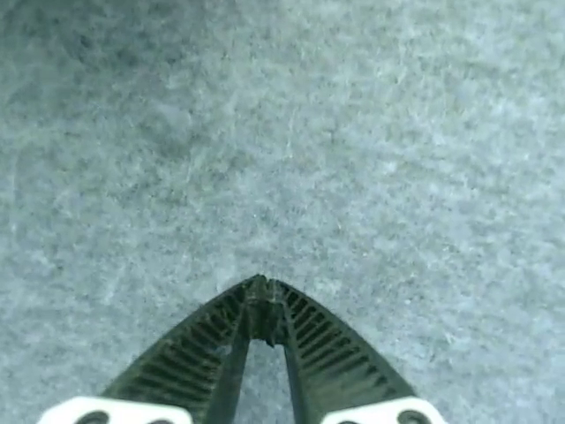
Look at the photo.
the depth at the surface at 3,263 (centimeters)? A rough figure will do. Answer in JSON.
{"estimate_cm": 14}

How far off is the surface at 478,331 from whoever took this picture (centimeters)? A rough figure will do. Answer in JSON.
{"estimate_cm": 13}

For this image, determine the depth of the surface at 307,27. Report lengths in centimeters. A rough figure will do. Answer in JSON.
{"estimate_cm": 15}

Range to the surface at 153,272 (centimeters)? A rough figure will do. Answer in JSON.
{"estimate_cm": 14}

